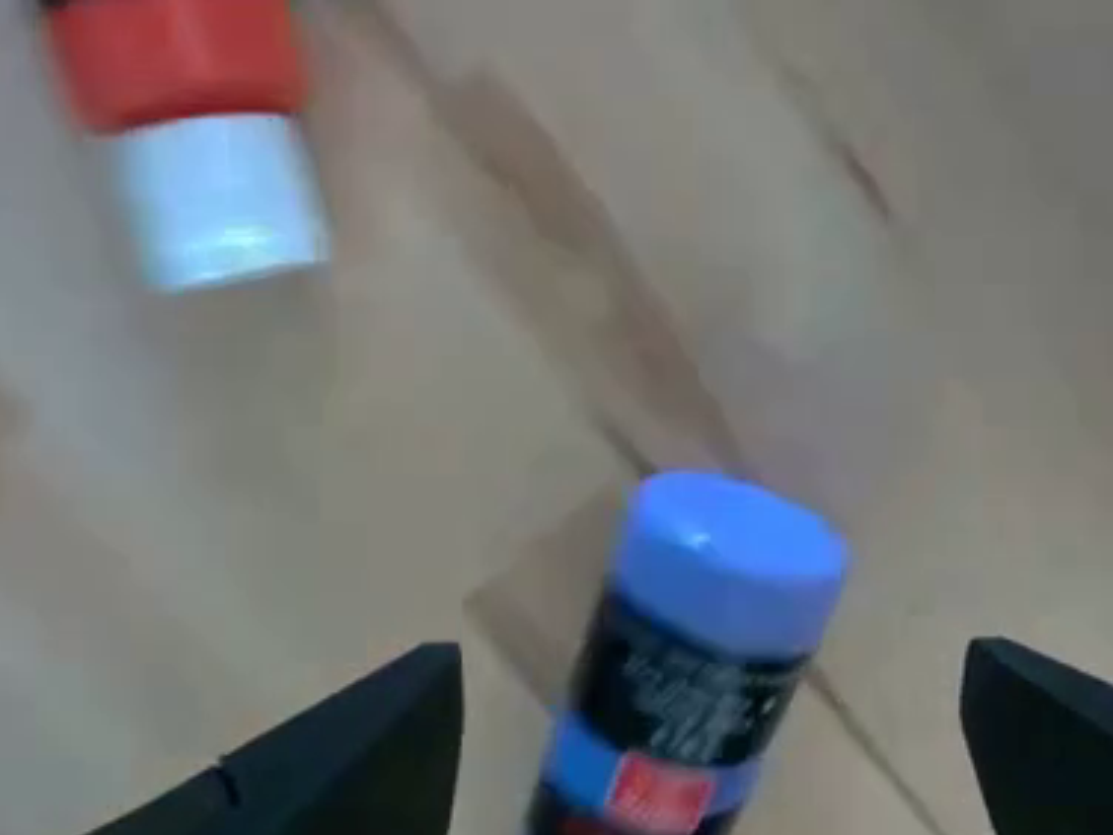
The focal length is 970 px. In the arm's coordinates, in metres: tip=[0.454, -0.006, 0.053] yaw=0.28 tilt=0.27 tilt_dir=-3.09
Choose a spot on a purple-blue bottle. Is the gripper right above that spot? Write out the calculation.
Purple-blue bottle: at (682, 726)
Going straight down, the gripper lands at: (770, 608)
Offset right in the image ≈ -0.012 m
Offset up in the image ≈ -0.019 m
Image right, in the arm's axes = (cos(yaw), sin(yaw)) = (cos(0.28), sin(0.28)) = (0.961, 0.276)
Image up, in the arm's axes = (-sin(yaw), cos(yaw)) = (-0.276, 0.961)
Move = offset right × image right + offset up × image up = -0.012 × (0.961, 0.276) + (-0.019) × (-0.276, 0.961) = (-0.006, -0.022) m
Target = tip + move = (0.454, -0.006) + (-0.006, -0.022) = (0.448, -0.028) m
Length of the move = √((-0.006)² + (-0.022)²) = 0.023 m
Lined up (within 0.02 m)? 0.023 ≥ 0.02, so no
